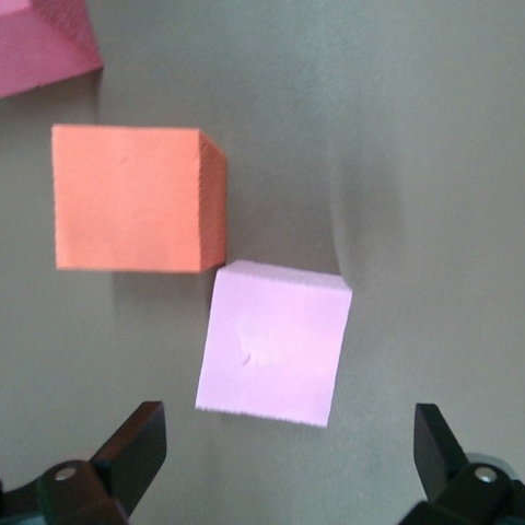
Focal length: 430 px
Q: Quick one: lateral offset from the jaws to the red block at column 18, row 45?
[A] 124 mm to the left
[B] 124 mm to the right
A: [A]
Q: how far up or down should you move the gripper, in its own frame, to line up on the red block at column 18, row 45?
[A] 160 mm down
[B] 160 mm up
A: [B]
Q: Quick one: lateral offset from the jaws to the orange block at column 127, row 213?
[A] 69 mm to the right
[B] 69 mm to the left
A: [B]
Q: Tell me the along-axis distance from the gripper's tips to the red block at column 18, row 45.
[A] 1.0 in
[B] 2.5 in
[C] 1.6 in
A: [C]
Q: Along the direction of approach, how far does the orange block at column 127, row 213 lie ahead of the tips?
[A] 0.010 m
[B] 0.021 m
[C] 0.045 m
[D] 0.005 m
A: [B]
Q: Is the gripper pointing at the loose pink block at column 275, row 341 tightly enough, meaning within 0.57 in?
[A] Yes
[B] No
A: [B]
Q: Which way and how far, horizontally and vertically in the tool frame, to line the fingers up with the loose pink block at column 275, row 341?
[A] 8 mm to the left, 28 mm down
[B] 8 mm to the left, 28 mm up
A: [B]
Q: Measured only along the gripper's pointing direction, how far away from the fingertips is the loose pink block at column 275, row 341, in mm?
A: 23 mm
